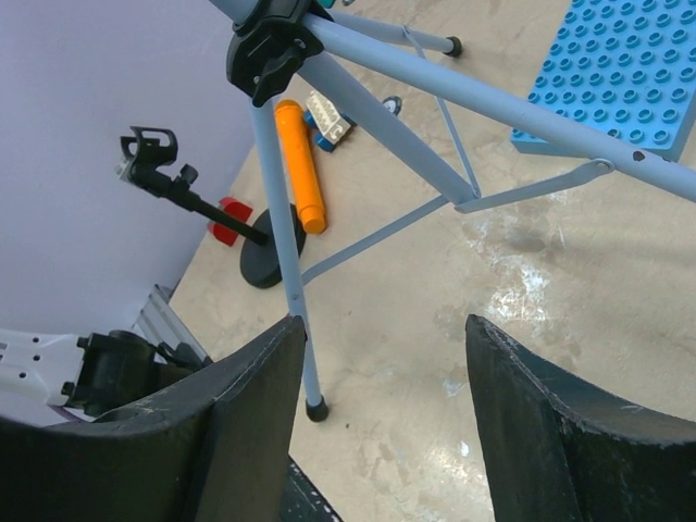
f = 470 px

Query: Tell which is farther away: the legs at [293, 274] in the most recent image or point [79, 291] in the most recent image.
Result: point [79, 291] in the most recent image
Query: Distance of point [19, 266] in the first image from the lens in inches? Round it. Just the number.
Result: 28
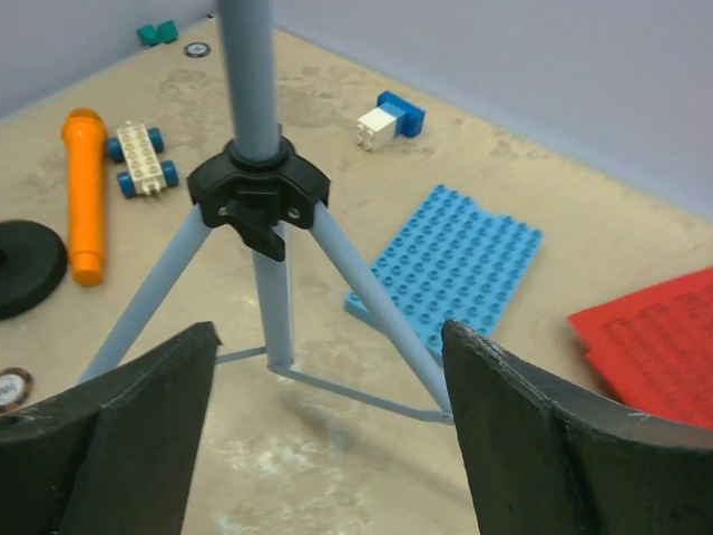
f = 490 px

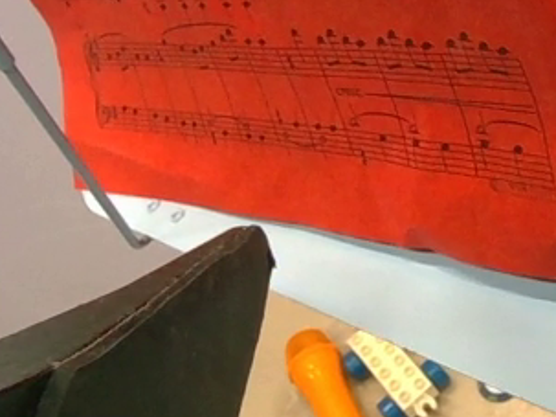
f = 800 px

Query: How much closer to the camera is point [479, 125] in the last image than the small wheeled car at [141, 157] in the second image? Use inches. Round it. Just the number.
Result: 15
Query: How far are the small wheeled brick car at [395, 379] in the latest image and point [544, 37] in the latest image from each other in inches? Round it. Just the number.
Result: 23
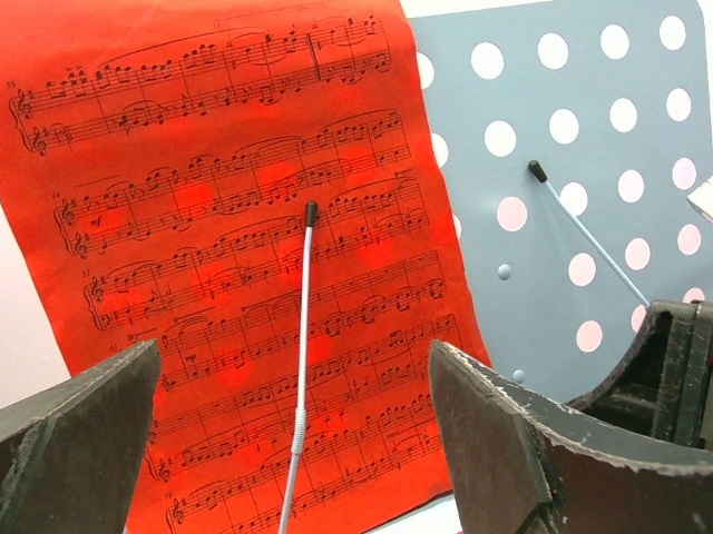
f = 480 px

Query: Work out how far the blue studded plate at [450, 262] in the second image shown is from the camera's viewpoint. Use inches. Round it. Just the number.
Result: 19
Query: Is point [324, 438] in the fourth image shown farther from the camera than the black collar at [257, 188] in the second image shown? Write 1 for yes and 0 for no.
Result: 1
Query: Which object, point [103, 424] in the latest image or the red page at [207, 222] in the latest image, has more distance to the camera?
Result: red page at [207, 222] in the latest image
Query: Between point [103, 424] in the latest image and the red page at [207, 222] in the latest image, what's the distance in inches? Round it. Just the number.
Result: 5
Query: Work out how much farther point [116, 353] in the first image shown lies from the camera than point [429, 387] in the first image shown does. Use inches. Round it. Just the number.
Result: 6
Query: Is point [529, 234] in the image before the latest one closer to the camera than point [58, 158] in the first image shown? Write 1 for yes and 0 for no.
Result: 1
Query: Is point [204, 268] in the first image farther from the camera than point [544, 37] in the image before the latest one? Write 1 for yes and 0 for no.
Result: 1
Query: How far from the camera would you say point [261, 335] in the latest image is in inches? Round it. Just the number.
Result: 9
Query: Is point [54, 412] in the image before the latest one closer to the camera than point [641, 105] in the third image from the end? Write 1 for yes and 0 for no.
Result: 1
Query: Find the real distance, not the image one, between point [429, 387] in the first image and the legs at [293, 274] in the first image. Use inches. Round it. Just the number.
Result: 6
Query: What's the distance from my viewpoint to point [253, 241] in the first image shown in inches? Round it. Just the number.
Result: 23
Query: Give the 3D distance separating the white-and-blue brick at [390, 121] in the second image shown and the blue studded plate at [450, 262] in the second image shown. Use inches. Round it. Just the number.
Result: 8
